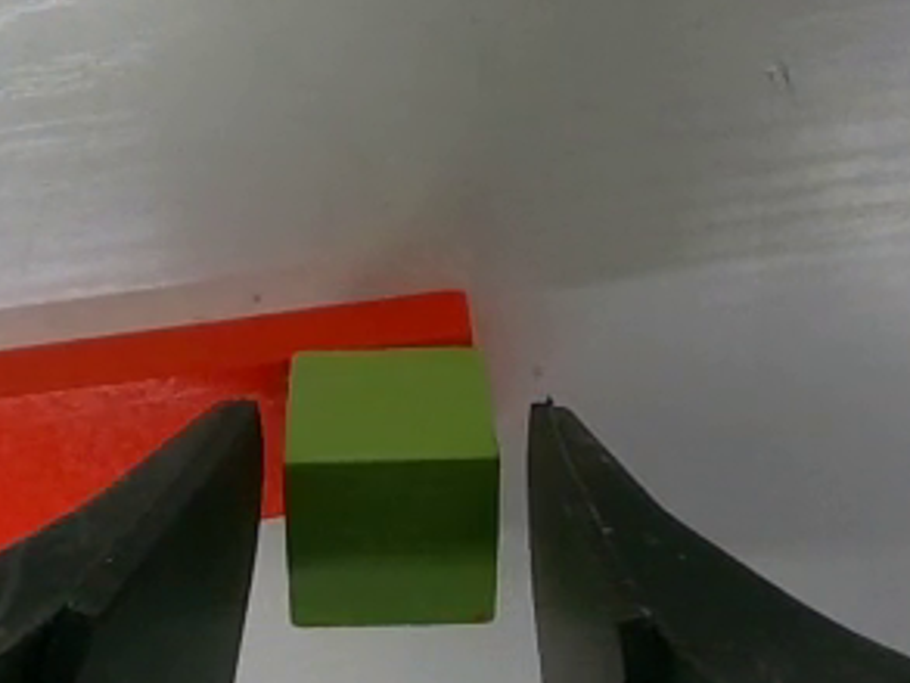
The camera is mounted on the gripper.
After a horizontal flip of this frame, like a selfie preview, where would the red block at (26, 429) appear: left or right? right
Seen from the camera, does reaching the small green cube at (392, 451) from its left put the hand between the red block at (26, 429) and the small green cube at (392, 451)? yes
